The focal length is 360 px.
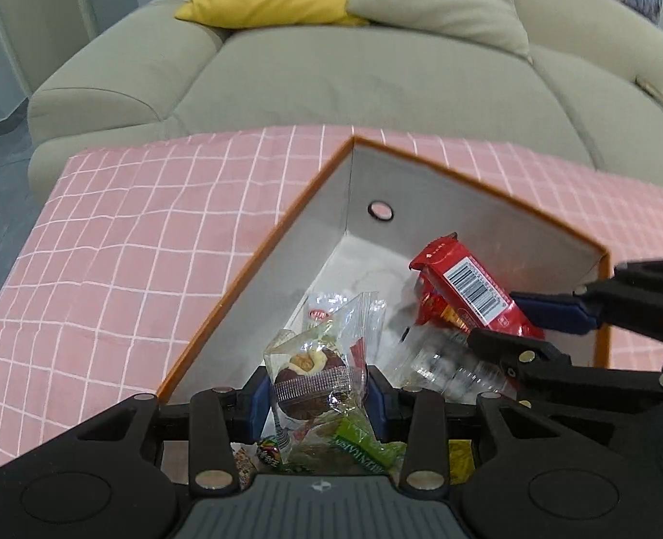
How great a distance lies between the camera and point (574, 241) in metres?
0.22

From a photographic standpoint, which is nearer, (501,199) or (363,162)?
(501,199)

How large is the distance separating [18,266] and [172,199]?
0.22 m

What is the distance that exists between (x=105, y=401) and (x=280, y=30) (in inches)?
29.04

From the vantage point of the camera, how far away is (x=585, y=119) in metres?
0.54

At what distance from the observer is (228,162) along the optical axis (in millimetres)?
396

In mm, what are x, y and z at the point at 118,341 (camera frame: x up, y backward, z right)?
(-60, -268, -184)

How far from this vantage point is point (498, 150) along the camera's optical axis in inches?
17.42

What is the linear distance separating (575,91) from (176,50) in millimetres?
847

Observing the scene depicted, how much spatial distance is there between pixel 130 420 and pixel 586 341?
24.9cm

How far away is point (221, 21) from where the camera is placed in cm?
62.9

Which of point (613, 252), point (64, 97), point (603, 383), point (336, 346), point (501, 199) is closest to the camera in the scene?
point (603, 383)

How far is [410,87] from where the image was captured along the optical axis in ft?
1.68

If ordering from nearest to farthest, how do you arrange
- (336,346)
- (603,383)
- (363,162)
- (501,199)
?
(603,383)
(336,346)
(501,199)
(363,162)

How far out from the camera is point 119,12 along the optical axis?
1.67 m

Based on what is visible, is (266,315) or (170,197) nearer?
(266,315)

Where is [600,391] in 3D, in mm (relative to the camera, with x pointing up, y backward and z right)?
(-35, -80, 80)

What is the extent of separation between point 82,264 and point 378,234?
0.30 m

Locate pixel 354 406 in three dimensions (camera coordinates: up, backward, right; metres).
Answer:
(-0.053, -0.132, 0.009)

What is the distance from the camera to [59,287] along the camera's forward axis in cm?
29.4

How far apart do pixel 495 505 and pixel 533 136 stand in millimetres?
586

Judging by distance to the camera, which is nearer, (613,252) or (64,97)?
(613,252)

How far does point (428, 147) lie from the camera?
427 mm
